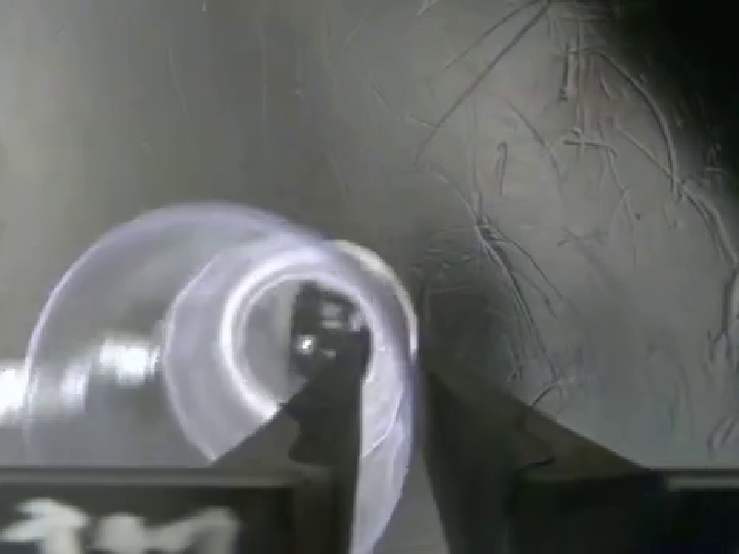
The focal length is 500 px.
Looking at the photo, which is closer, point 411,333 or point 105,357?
point 411,333

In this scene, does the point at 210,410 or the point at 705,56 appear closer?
the point at 705,56

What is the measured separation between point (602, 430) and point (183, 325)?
0.469 feet

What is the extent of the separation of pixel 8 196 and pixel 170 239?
7.6 centimetres

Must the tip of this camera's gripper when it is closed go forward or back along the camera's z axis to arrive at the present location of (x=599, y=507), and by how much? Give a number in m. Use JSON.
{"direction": "back", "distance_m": 0.066}

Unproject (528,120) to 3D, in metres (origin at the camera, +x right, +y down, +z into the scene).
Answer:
(0.049, -0.048, 0.157)

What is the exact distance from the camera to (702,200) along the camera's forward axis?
15.0 centimetres

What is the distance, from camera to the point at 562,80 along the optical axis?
15.5cm

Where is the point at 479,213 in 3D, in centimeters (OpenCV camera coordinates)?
(3.5, -2.0, 16.0)

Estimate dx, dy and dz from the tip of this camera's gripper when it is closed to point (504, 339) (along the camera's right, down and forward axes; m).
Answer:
(0.039, 0.001, 0.051)

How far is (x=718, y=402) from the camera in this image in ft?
0.497

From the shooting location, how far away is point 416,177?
0.163 meters

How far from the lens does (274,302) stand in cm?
16.5

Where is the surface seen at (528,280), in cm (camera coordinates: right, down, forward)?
(5.0, 0.1, 15.9)

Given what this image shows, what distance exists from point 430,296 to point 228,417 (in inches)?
3.24

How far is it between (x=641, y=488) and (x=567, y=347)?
0.125 meters

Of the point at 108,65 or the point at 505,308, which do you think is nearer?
the point at 505,308

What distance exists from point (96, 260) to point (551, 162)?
0.163 meters

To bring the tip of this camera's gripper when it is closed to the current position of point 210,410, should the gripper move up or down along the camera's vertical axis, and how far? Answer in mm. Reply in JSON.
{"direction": "down", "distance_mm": 28}

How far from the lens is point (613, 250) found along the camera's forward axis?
0.507 feet

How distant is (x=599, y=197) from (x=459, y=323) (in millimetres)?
57

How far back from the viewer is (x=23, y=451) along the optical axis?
7.51 inches

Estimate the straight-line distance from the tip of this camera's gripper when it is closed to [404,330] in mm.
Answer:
55

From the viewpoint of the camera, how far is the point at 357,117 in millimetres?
166

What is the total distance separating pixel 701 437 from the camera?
15.2 cm
